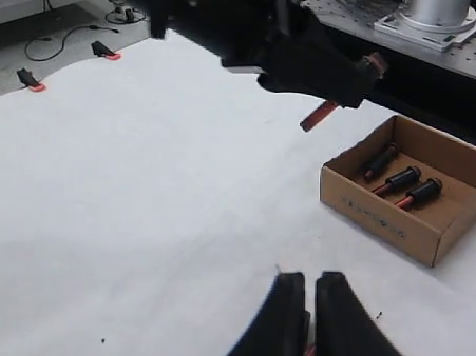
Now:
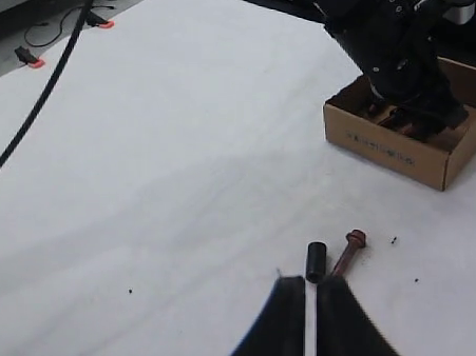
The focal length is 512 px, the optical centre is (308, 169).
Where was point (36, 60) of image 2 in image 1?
[37, 84]
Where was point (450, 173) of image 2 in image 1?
[441, 250]
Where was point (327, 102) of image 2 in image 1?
[325, 165]
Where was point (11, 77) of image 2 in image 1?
[10, 97]
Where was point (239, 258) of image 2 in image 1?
[219, 318]
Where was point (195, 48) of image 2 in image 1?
[199, 92]
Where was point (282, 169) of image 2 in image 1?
[273, 226]
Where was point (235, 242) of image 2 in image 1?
[218, 300]
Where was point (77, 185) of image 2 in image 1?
[62, 221]
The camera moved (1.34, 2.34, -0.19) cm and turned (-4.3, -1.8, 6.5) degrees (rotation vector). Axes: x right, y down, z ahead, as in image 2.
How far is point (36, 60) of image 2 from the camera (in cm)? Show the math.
Match in image 1: (37, 84)
Lens distortion: small
With the camera's turn undone = (37, 84) rotated by (4.3, 1.8, -6.5) degrees = (44, 76)
Parallax in y = 76 - 60 = 16 px
Pixels from centre = 76 - 169 = -93 px
Depth = (focal length · move down - pixels from centre · move ahead) / parallax = (512 · 2.34 - (-93) · (-0.19)) / 16 = (1198.08 - 17.67) / 16 = 1180.41 / 16 = 73.8 cm
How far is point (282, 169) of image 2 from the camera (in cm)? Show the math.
Match in image 1: (273, 226)
Lens distortion: small
With the camera's turn undone = (273, 226) rotated by (4.3, 1.8, -6.5) degrees = (294, 190)
Parallax in y = 190 - 169 = 21 px
Pixels from centre = 190 - 169 = 21 px
Depth = (focal length · move down - pixels from centre · move ahead) / parallax = (512 · 2.34 - 21 · (-0.19)) / 21 = (1198.08 - (-3.99)) / 21 = 1202.07 / 21 = 57.2 cm
